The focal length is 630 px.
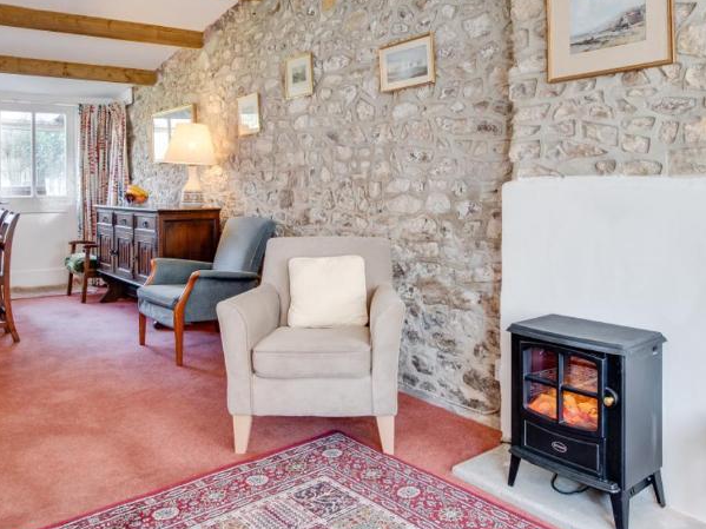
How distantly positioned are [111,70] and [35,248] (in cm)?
231

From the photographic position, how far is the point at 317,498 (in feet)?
7.73

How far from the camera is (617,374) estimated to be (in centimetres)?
209

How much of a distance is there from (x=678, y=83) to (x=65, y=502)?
2.65 meters

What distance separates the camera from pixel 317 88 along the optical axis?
13.2 ft

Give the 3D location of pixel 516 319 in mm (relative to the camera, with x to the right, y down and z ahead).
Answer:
(697, 228, 2730)

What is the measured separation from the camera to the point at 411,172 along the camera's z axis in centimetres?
336

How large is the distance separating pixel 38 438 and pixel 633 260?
8.69ft

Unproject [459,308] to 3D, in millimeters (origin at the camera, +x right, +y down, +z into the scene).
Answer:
(526, 209, 3178)

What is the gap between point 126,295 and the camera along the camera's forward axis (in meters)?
6.35

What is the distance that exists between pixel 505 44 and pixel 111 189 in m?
5.36

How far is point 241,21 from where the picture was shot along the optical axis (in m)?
4.83

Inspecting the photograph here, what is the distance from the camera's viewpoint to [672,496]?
228 cm

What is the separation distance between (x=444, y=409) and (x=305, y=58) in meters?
2.37

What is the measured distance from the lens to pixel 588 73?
7.86 ft

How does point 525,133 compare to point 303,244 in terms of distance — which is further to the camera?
point 303,244

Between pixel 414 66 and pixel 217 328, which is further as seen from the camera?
pixel 217 328

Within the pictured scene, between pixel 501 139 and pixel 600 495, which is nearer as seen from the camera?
pixel 600 495

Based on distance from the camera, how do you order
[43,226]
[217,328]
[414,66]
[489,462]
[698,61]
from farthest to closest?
[43,226], [217,328], [414,66], [489,462], [698,61]

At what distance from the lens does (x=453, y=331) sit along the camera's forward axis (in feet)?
10.6

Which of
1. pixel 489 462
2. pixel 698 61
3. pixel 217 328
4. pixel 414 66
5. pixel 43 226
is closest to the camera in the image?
pixel 698 61

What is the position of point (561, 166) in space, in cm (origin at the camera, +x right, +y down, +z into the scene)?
(85, -40, 255)

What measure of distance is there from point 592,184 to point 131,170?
569cm
